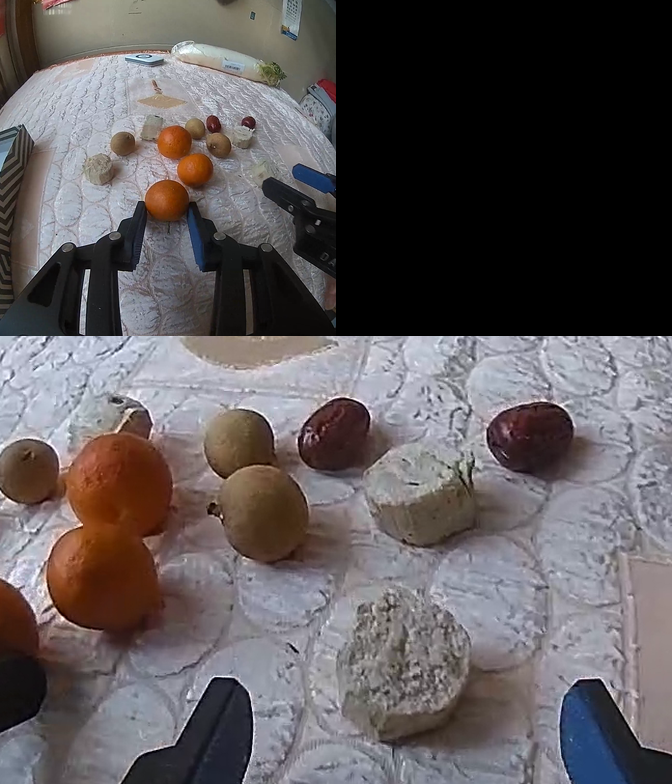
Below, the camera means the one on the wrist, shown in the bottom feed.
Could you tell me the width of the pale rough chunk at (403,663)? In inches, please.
1.1 inches.
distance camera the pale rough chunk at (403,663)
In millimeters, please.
138 millimeters.
